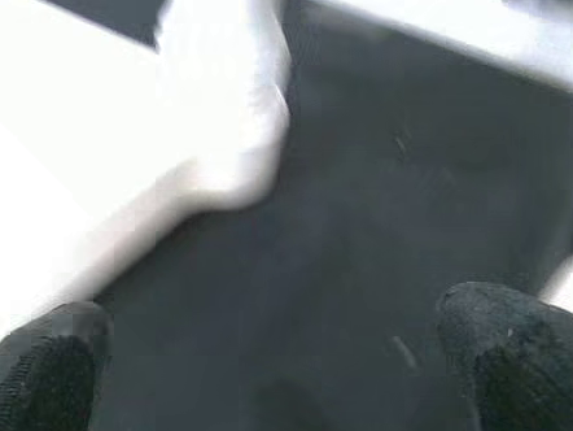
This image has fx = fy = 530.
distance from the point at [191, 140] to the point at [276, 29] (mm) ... 59
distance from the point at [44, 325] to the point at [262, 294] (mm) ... 139
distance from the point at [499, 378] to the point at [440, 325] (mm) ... 19
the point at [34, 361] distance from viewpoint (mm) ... 69
